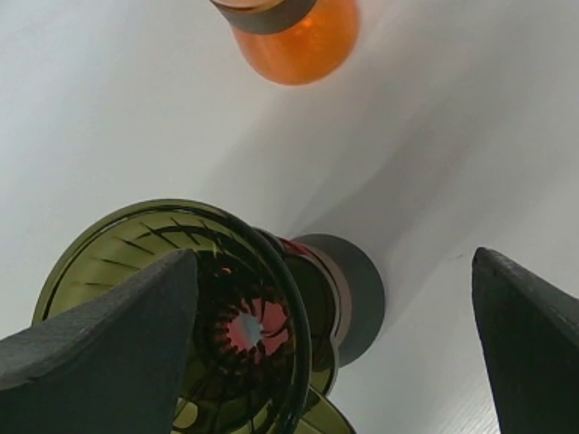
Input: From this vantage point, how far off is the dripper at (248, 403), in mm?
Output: 235 mm
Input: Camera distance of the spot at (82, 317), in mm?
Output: 102 mm
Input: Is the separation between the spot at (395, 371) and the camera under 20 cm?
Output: no
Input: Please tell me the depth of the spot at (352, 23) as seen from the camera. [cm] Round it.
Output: 40 cm
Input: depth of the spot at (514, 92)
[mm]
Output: 381 mm
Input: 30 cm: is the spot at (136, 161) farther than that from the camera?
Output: yes
